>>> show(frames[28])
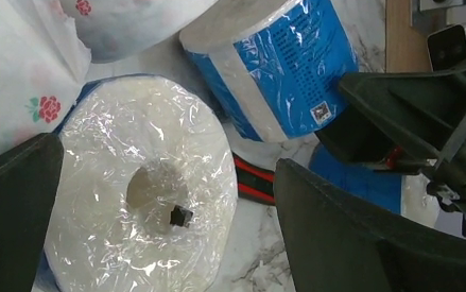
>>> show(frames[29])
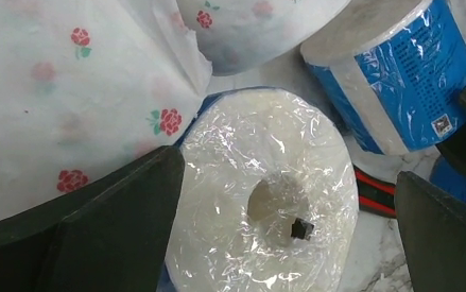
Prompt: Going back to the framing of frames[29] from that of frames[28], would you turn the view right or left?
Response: Left.

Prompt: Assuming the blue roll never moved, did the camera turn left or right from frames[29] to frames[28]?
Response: Right.

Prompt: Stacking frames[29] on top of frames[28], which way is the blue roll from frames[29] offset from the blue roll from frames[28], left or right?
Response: Right.

